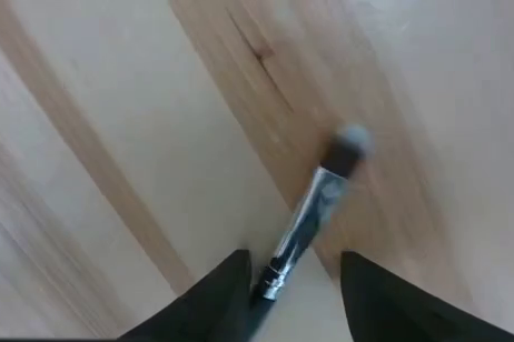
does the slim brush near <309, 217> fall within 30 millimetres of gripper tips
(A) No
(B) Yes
(B) Yes

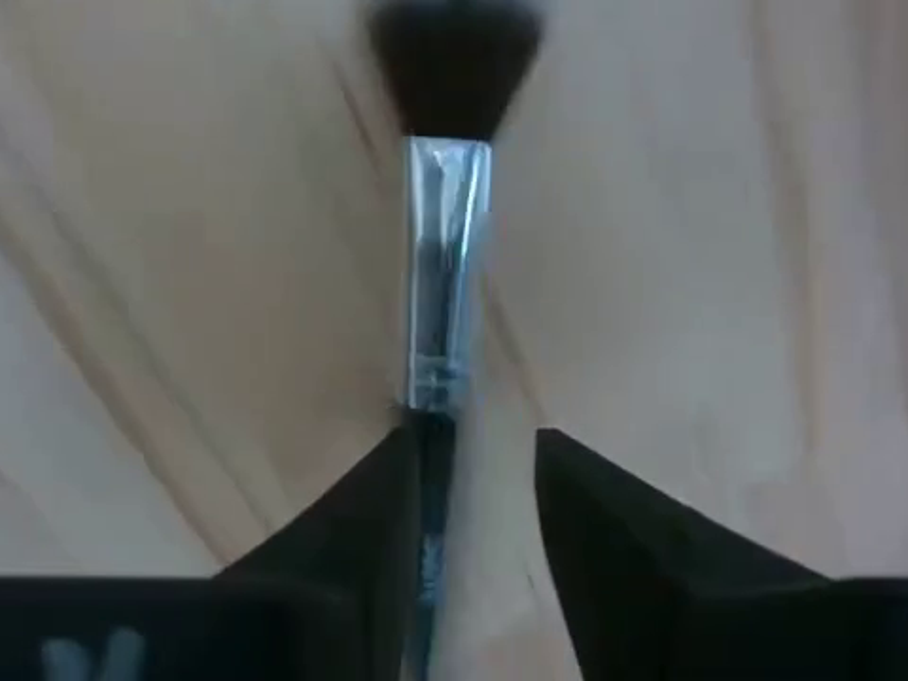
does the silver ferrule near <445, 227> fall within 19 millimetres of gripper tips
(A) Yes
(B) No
(B) No

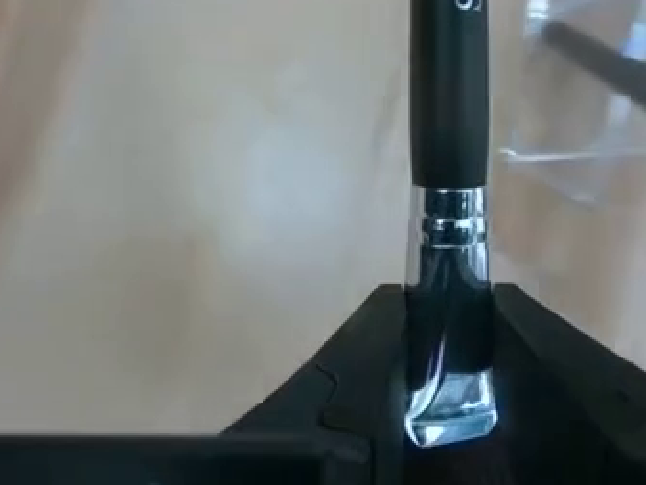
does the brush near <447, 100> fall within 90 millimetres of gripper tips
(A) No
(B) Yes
(B) Yes

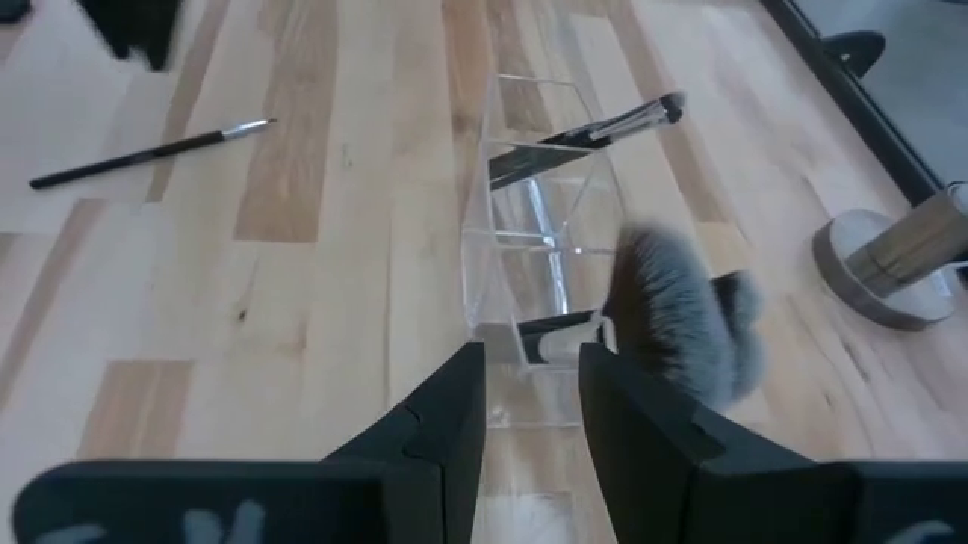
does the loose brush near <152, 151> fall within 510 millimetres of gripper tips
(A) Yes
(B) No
(A) Yes

